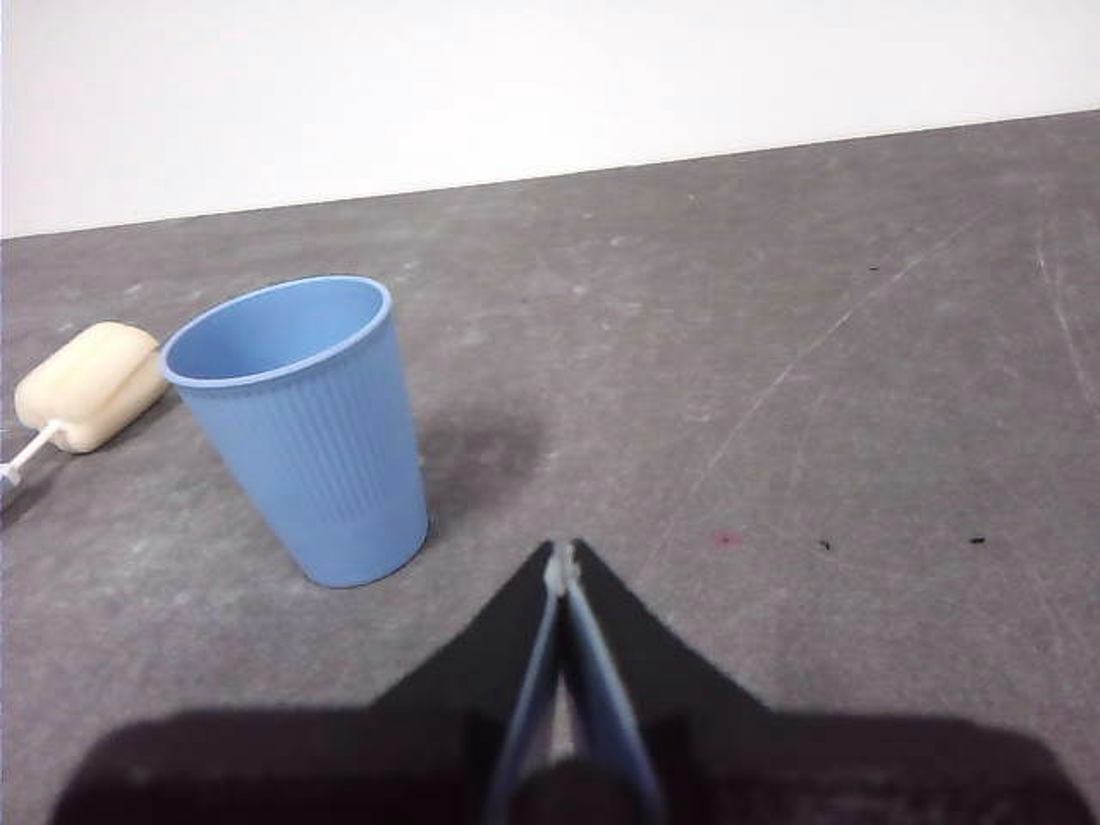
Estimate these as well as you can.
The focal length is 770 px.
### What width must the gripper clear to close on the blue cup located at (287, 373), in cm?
6.8

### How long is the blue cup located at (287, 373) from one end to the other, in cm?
11.9

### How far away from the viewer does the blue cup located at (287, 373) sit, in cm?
24.7

